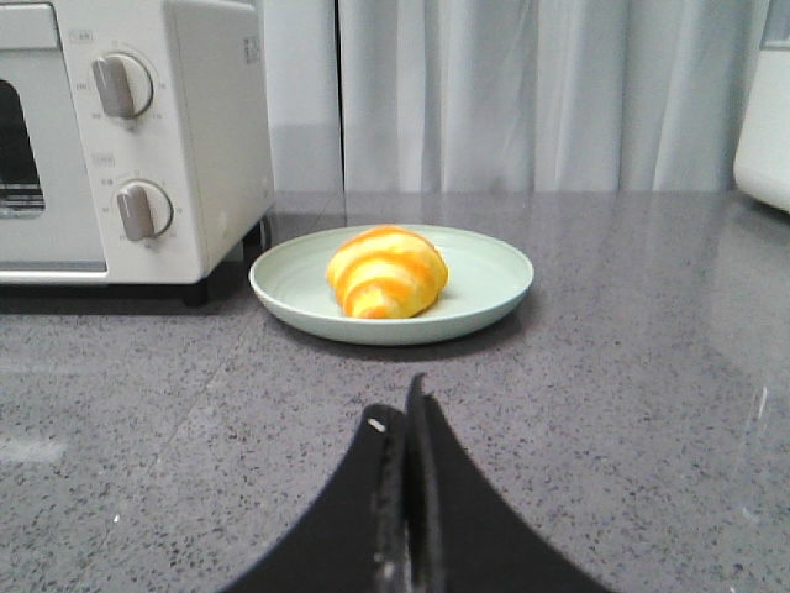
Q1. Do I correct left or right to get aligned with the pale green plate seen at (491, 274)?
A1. Hmm, right.

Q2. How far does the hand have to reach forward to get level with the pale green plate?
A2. It's 335 millimetres.

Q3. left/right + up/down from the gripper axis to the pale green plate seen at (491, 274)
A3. Shift 71 millimetres to the right and 85 millimetres down.

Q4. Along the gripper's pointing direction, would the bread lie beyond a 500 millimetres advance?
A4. no

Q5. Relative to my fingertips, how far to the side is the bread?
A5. About 7 millimetres to the left, I think.

